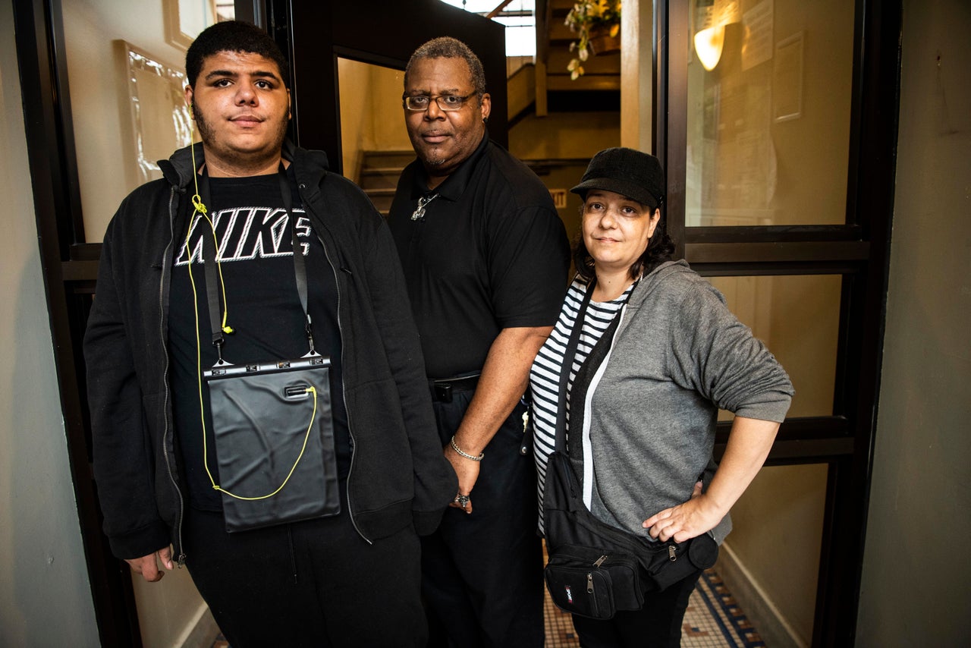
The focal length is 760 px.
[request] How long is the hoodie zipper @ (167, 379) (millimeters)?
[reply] 637mm
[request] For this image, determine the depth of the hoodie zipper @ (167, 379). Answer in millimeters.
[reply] 1280mm
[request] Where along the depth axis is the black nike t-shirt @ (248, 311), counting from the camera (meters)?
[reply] 1.290m
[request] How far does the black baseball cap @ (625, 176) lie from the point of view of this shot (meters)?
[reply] 1.392m
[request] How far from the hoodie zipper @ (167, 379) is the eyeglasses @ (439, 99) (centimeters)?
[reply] 78.4cm
